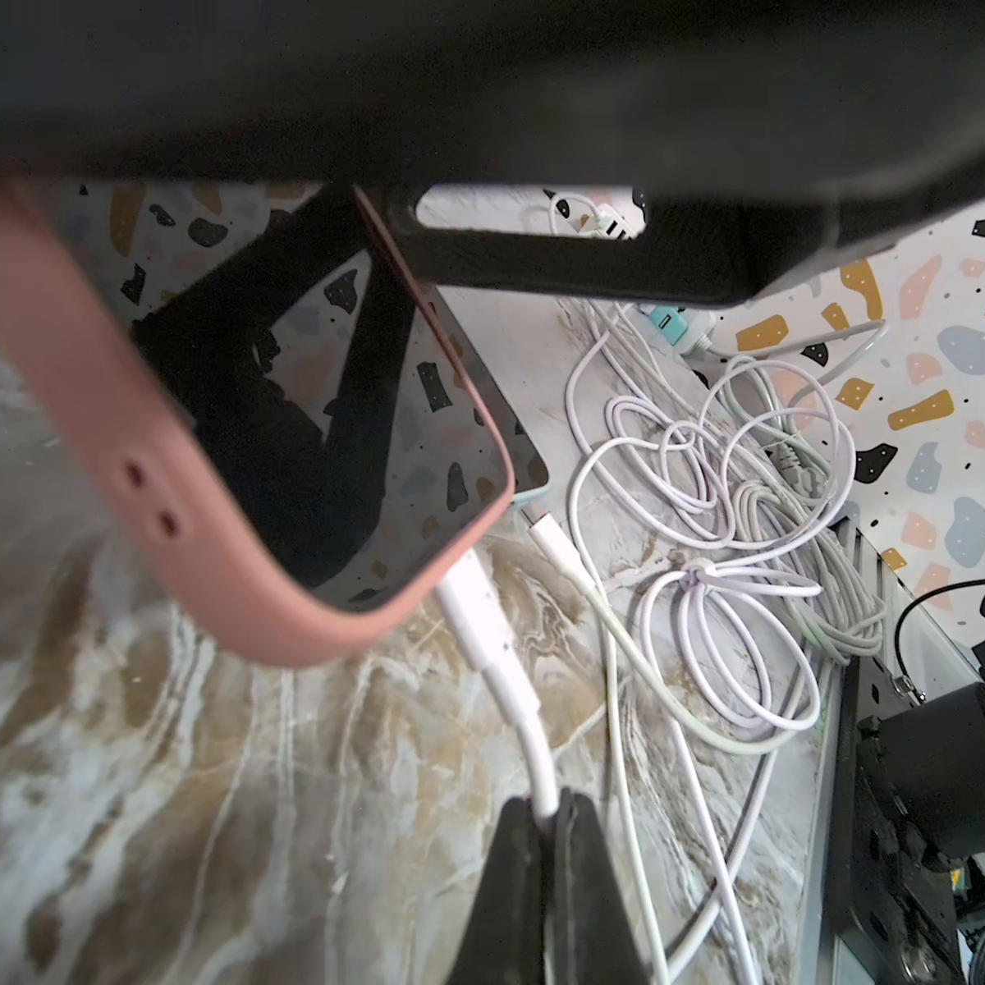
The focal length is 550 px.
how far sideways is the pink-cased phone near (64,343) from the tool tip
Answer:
left 1.5 in
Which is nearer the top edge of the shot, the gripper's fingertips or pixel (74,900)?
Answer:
the gripper's fingertips
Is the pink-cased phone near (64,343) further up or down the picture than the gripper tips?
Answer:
up
